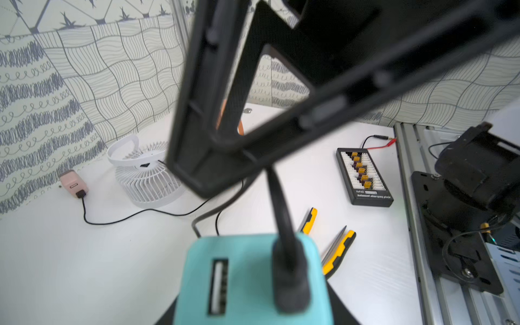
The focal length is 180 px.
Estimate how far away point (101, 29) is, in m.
0.460
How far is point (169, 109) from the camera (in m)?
0.696
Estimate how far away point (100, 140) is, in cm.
51.0
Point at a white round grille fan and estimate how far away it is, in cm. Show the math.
Location: (152, 186)
Opposite edges: (131, 134), (159, 206)
Apparent size = √((159 - 131)² + (206 - 134)²) = 77 px
Actual size ≈ 16.2 cm
Depth = focal length × actual size / apparent size = 180 × 16.2 / 77 = 37.9 cm
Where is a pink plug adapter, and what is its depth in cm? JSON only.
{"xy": [73, 183], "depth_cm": 37.7}
